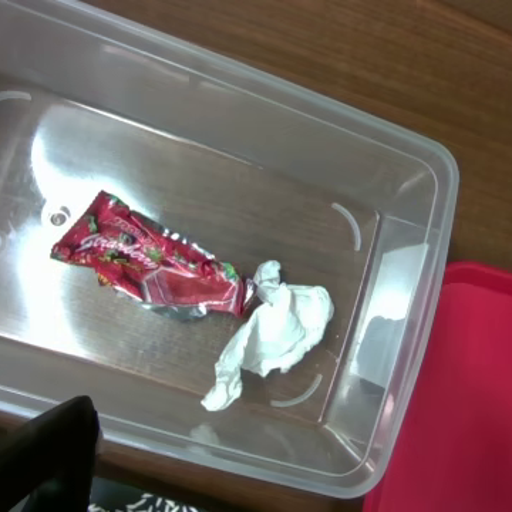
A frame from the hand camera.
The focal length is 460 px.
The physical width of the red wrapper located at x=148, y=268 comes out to 4.7 cm.
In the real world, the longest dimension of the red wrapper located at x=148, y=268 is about 11.3 cm.
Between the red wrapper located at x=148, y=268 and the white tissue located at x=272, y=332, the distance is 8.6 cm.
